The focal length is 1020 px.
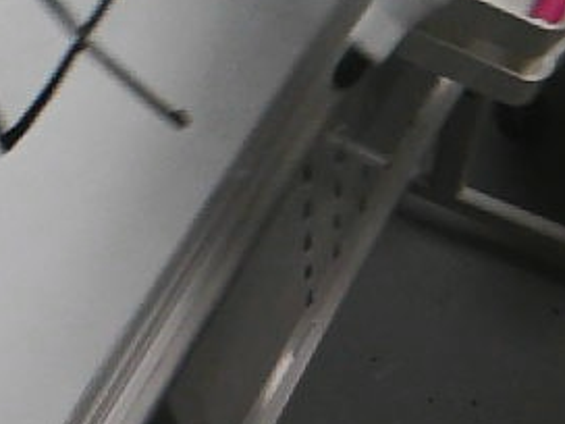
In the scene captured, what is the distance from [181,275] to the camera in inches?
10.63

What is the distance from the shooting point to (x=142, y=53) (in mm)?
262

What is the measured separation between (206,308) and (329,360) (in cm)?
88.9

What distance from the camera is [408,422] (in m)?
1.117

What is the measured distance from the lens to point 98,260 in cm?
25.4

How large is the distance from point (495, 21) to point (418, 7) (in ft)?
1.135

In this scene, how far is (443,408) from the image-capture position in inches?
44.30

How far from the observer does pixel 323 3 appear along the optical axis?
0.304 meters

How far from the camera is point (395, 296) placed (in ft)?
3.883

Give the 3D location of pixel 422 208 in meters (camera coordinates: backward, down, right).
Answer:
(-1.218, -0.003, 0.163)

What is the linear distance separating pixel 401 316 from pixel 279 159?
0.903m

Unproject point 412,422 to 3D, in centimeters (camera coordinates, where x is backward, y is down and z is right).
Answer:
(-111.7, 22.7, 13.9)

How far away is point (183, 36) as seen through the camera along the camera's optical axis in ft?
0.887

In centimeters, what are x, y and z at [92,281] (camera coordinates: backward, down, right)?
(-25.3, 1.7, -4.8)

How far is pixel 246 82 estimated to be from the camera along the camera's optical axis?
0.285 m

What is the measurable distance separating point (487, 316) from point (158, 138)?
957 millimetres

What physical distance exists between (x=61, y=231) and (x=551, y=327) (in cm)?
99.8

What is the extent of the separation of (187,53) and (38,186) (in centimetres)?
5.7
